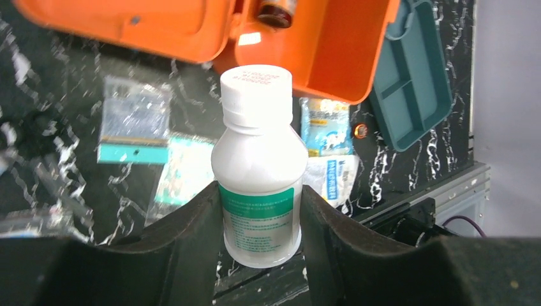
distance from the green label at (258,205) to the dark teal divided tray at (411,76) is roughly 451 millimeters
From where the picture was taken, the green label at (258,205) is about 121 millimeters away.
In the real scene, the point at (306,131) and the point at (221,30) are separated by 215 millimeters, point to point.
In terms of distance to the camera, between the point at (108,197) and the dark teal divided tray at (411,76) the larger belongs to the dark teal divided tray at (411,76).
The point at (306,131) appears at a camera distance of 421 millimeters.
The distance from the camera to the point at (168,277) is 61 millimeters.
